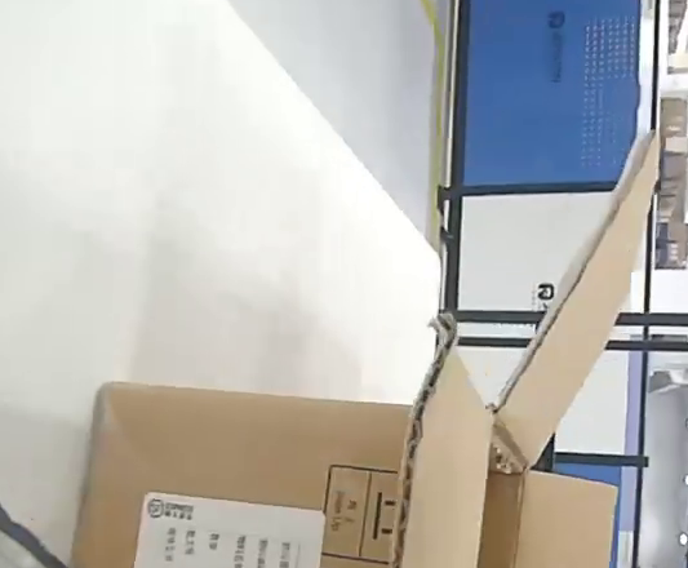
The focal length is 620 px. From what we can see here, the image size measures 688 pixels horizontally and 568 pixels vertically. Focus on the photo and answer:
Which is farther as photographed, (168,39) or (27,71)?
(168,39)

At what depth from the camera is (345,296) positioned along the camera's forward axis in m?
0.517

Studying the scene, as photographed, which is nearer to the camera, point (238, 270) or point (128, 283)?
point (128, 283)

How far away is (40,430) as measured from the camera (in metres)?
0.229

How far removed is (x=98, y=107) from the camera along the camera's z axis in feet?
0.865

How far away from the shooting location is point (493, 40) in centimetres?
347.0

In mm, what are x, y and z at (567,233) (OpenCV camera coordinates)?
(1120, -267, 3126)

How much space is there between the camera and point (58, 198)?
246mm

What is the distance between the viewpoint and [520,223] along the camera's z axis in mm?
3217

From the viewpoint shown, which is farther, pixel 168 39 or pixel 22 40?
pixel 168 39

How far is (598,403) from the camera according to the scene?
291.2 centimetres

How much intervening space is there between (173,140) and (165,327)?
8.4 cm

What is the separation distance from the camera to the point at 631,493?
2.793 metres

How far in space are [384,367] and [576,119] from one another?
2.987 m

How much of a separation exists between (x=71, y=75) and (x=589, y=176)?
3.211m

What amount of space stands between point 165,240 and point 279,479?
130 millimetres

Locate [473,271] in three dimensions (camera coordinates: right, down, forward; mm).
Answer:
(669, -69, 3260)

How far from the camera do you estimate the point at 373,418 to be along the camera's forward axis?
221mm

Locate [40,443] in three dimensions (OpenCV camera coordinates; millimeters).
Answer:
(-110, 57, 229)

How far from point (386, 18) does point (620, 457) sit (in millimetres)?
2166

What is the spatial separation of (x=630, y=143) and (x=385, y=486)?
3307 millimetres
